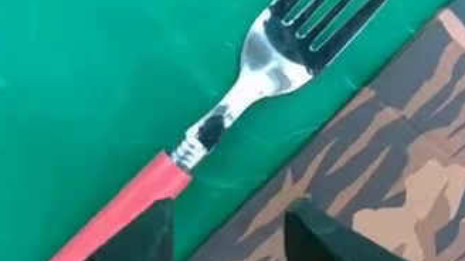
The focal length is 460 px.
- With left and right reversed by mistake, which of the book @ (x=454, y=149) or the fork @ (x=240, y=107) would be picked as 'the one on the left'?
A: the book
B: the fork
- A: the book
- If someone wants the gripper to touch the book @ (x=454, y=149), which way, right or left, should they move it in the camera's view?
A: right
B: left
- A: right
